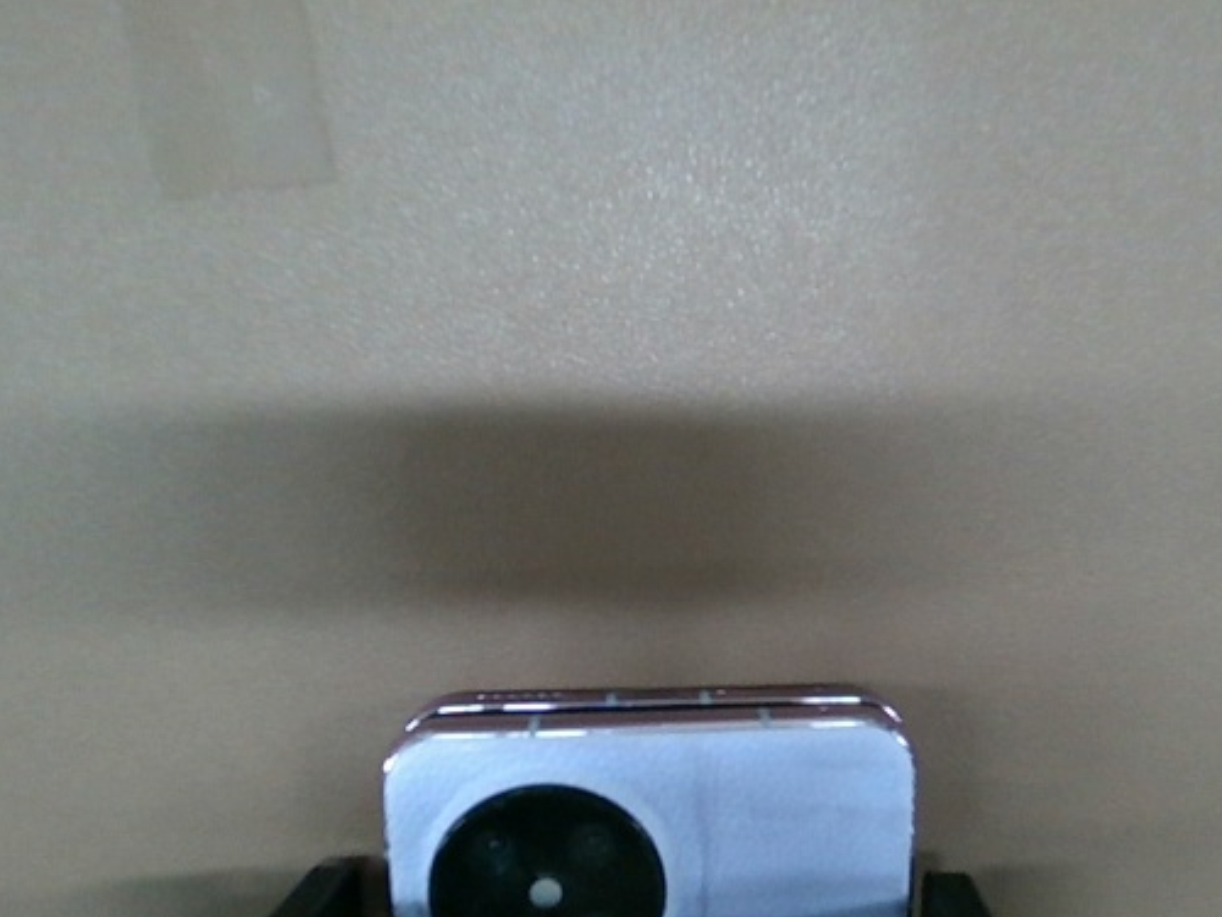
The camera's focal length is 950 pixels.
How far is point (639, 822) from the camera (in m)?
0.132
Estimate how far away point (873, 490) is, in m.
0.138
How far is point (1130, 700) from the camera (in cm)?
14.7
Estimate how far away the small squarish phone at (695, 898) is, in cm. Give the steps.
Actual size ~ 7.3 cm
Edges: (392, 898), (907, 898)
Size in pixels = 907 - 392 = 515 px
Depth = focal length * actual size / size in pixels = 950 * 7.3 / 515 = 13.5 cm
